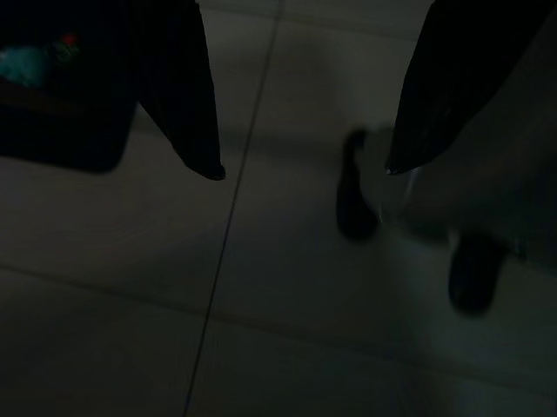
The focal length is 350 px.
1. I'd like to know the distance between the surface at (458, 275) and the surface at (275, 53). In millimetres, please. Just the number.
507
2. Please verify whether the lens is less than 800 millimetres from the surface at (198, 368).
yes
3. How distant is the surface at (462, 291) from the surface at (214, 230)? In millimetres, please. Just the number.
434
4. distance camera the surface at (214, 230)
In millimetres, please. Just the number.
613
